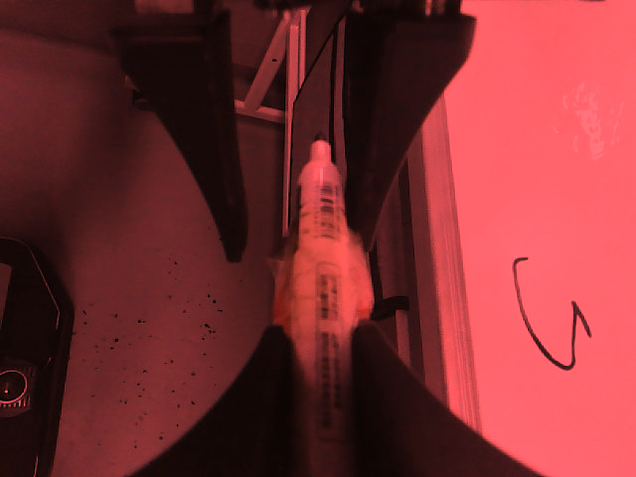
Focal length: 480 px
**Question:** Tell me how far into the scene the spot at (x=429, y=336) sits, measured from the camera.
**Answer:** About 32.4 cm

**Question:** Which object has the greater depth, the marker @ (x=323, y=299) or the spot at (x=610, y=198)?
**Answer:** The spot at (x=610, y=198)

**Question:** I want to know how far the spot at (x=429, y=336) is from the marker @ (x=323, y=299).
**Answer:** About 23.1 cm

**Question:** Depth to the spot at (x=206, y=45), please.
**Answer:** About 10.3 cm

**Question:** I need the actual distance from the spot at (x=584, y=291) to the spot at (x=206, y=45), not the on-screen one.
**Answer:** About 24.8 cm

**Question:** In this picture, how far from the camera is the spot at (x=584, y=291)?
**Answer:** About 27.0 cm

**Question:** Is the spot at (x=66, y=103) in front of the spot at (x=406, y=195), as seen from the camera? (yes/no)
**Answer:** No

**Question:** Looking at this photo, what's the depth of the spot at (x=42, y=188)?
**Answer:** About 100.0 cm

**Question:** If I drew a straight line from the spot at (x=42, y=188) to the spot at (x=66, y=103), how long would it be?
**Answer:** About 20.7 cm

